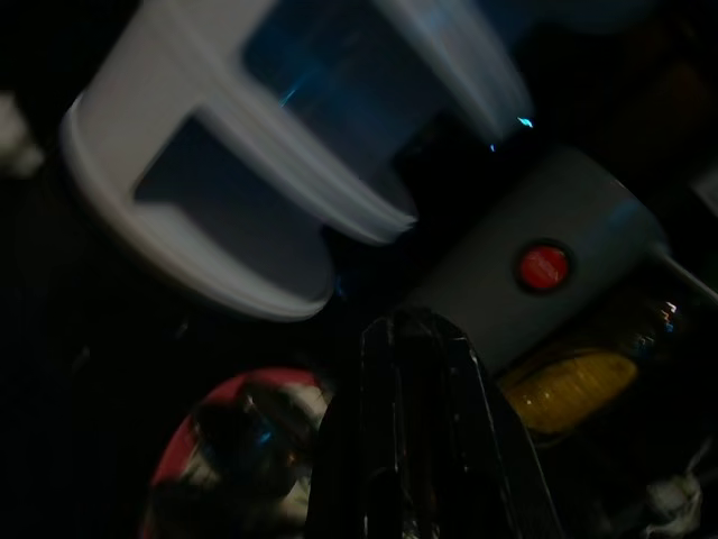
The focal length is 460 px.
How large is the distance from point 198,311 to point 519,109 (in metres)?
0.235

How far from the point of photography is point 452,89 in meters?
0.247

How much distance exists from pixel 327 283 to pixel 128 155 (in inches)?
7.29

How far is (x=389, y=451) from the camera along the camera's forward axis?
0.063 meters

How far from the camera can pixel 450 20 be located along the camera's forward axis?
22.8 centimetres

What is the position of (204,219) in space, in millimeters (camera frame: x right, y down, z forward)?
(-111, -34, 319)

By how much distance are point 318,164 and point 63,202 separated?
153mm

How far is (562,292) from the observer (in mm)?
370

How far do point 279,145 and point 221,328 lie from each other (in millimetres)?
125

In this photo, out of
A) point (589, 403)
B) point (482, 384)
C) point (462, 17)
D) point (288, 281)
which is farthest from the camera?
point (589, 403)

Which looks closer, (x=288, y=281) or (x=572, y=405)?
(x=288, y=281)

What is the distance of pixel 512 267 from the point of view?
38.3cm

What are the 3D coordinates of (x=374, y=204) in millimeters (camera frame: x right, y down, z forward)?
(7, -39, 284)

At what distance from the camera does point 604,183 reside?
0.352 metres

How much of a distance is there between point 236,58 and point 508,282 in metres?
0.267

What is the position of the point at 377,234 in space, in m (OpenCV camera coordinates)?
(0.009, -0.021, 0.291)

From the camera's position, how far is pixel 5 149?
0.243 meters

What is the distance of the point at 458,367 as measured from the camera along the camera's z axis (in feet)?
0.250

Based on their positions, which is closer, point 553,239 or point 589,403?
point 553,239

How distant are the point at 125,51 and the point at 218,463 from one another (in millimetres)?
245

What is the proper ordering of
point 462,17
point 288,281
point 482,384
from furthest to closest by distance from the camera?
point 288,281 > point 462,17 > point 482,384

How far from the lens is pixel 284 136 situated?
0.248 metres

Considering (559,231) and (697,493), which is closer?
(559,231)
